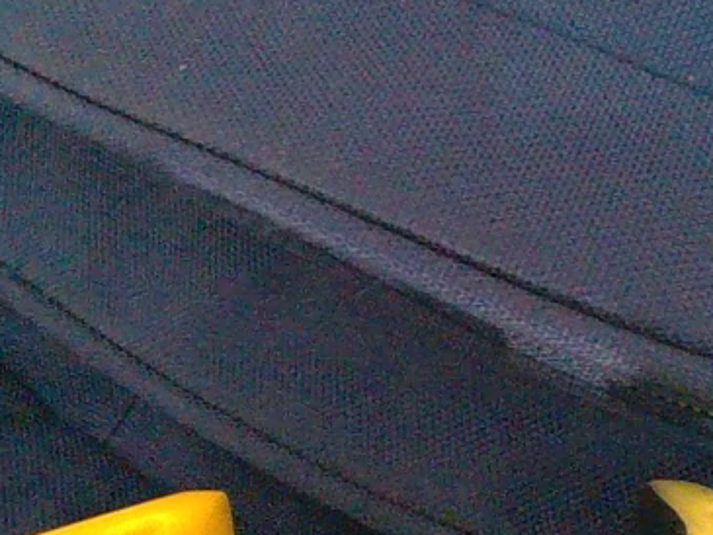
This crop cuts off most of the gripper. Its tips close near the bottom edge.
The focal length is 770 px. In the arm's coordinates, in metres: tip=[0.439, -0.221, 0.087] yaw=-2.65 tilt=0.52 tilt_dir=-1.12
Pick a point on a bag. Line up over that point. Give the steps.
Bag: pixel (436, 163)
Spot straight below the gripper: (429, 498)
Offset right in the image ≈ 0.001 m
Offset up in the image ≈ 0.042 m
Image right, in the arm's axes = (cos(yaw), sin(yaw)) = (cos(-2.65), sin(-2.65)) = (-0.882, -0.472)
Image up, in the arm's axes = (-sin(yaw), cos(yaw)) = (0.472, -0.882)
Move = offset right · image right + offset up · image up = 0.001 · (-0.882, -0.472) + 0.042 · (0.472, -0.882) = (0.019, -0.038) m
New position = tip + move = (0.439, -0.221) + (0.019, -0.038) = (0.458, -0.259) m
Distance to move = √(0.019² + (-0.038)²) = 0.042 m
Already lined up (within 0.02 m)? 0.042 ≥ 0.02, so no
